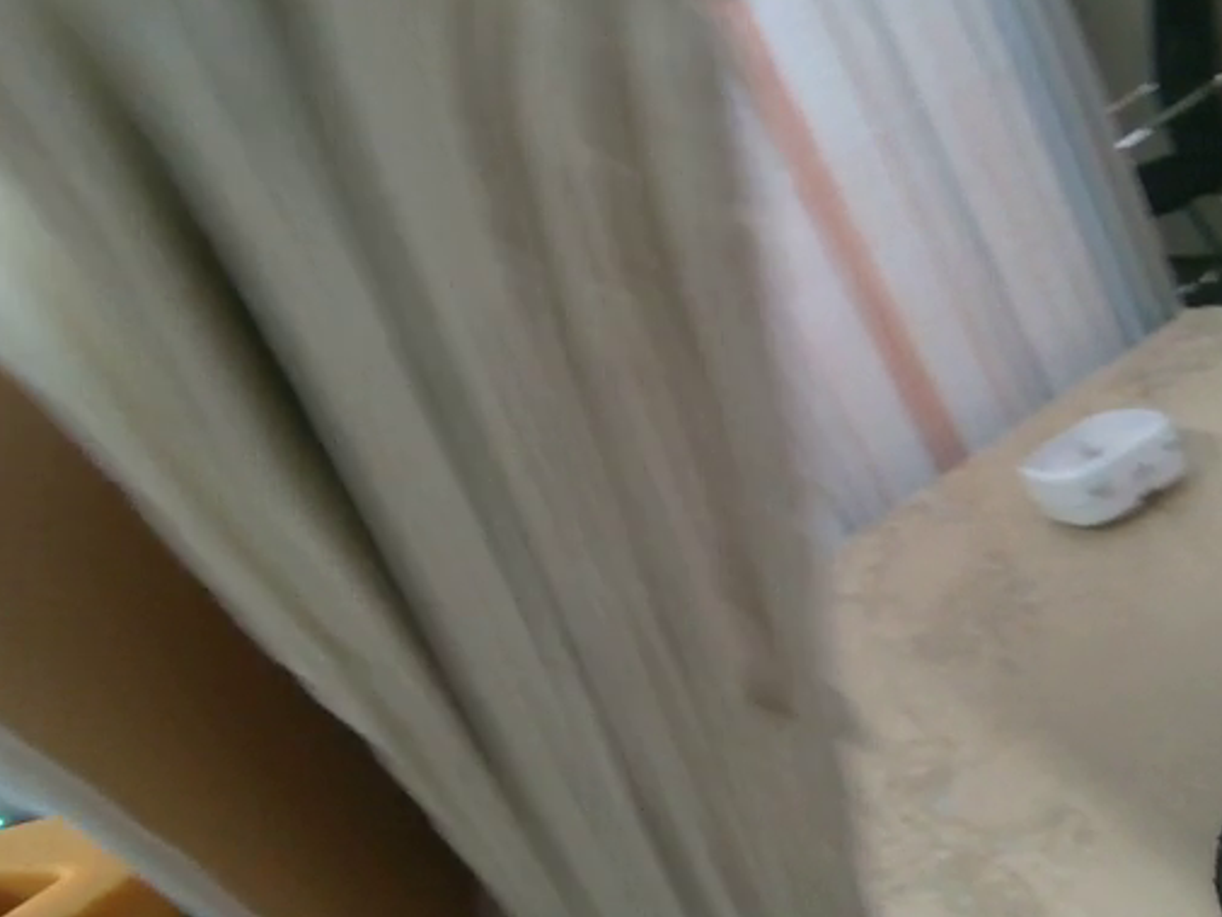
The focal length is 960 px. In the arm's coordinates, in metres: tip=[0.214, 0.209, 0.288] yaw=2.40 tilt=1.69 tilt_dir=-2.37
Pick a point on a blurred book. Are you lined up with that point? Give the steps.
Blurred book: pixel (470, 458)
Spot straight below the gripper: below the picture
Offset right in the picture ≈ 0.006 m
Offset up in the picture ≈ -0.026 m, ignoring height (the point only appears above the landing spot because of the viewpoint)
Picture right, in the arm's axes = (cos(yaw), sin(yaw)) = (cos(2.40), sin(2.40)) = (-0.737, 0.675)
Picture up, in the arm's axes = (-sin(yaw), cos(yaw)) = (-0.675, -0.737)
Move = offset right × picture right + offset up × picture up = 0.006 × (-0.737, 0.675) + (-0.026) × (-0.675, -0.737) = (0.013, 0.023) m
Goal = tip + move = (0.214, 0.209) + (0.013, 0.023) = (0.227, 0.232) m
Length of the move = √(0.013² + 0.023²) = 0.026 m
Lined up (within 0.02 m)? 0.026 ≥ 0.02, so no
